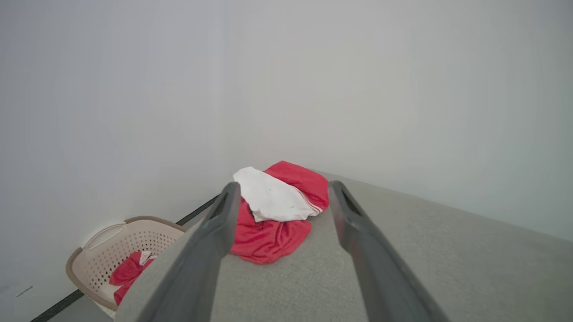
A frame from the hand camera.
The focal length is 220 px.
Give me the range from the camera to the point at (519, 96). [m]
Approximately 0.491 metres.
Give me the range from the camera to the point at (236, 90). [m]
Approximately 0.757 metres.
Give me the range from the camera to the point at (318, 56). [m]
Approximately 0.616 metres.
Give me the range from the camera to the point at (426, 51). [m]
Approximately 0.525 metres.
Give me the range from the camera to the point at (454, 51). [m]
Approximately 0.506 metres.
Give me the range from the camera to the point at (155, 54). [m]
Approximately 0.576 metres.
